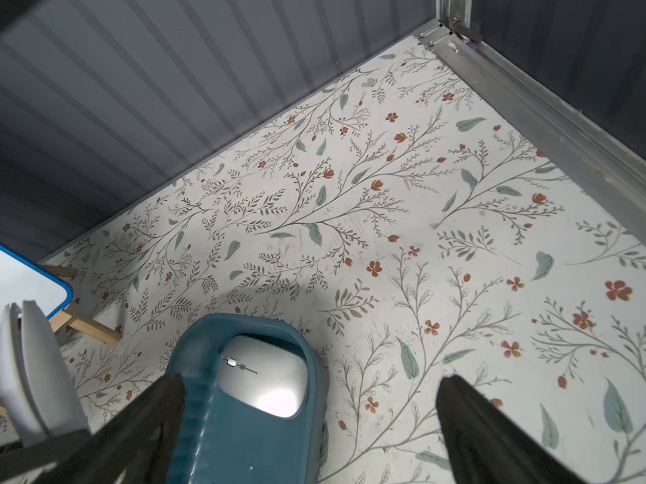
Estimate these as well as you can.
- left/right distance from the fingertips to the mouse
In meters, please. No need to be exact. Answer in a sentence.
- To line the gripper up with the mouse, it needs to move 0.05 m left.
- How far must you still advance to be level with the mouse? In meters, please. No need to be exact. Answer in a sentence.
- The mouse lies ahead of the gripper tips, along the gripper axis, by 0.13 m.
